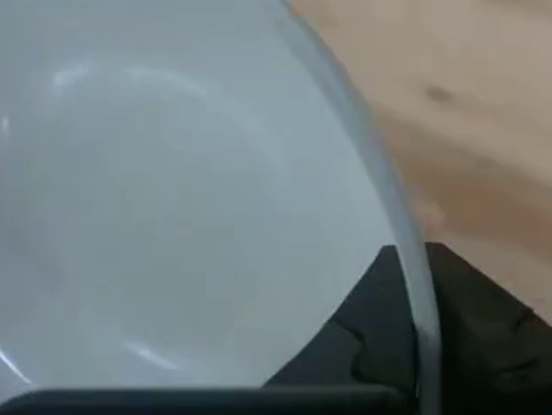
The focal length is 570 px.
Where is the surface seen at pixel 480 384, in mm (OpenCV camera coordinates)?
(23, 19, 62)

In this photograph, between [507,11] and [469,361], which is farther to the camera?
[507,11]

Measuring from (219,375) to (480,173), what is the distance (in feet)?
0.62

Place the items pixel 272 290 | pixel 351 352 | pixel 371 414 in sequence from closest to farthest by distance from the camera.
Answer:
pixel 371 414, pixel 351 352, pixel 272 290

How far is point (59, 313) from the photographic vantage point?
6.72 inches

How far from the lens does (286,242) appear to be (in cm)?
13.9

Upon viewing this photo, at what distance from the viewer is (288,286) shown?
14.1 cm

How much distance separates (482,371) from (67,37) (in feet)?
0.41

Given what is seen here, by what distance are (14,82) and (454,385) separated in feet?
0.44

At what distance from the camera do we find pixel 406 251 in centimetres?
9.6

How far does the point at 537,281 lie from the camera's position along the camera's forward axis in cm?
28.2

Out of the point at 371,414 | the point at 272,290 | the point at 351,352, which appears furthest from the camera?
the point at 272,290

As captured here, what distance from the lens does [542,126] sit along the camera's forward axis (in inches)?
10.53

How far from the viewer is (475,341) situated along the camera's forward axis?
66 millimetres

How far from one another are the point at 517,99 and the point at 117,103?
20.4 centimetres

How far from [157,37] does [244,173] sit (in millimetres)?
38

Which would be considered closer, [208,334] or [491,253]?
[208,334]

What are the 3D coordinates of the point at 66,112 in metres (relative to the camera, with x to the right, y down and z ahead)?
(-0.054, -0.025, 0.155)

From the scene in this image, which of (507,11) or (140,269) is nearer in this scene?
(140,269)

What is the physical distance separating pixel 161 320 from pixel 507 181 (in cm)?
19.7

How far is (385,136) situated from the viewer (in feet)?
1.04

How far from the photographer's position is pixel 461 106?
0.29 metres

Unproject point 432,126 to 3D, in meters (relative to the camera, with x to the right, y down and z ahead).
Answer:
(0.085, -0.044, 0.300)
